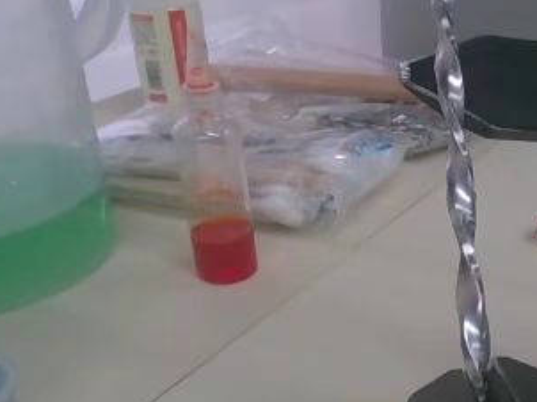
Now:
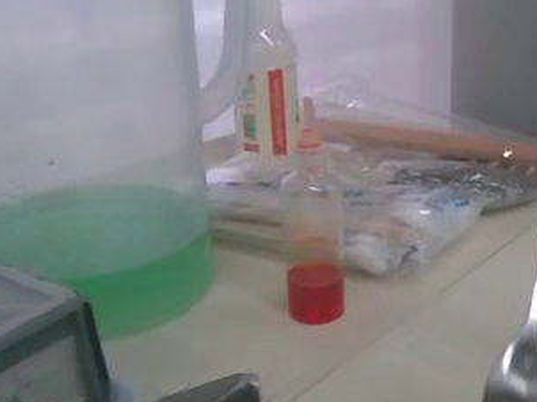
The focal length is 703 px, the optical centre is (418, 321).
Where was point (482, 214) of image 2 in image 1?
[407, 157]
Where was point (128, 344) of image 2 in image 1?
[15, 317]
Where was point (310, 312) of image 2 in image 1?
[219, 271]
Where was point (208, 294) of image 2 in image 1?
[109, 258]
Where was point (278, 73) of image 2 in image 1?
[180, 14]
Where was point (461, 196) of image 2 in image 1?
[383, 139]
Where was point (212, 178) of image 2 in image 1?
[109, 132]
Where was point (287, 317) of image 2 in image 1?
[195, 278]
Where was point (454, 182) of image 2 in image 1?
[377, 125]
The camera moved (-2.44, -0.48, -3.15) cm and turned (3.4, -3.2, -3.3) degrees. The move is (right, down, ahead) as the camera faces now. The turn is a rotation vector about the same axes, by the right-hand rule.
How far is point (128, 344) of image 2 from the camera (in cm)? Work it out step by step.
In image 1: (15, 317)
Lens distortion: too large to triangulate
Depth ≈ 43.6 cm
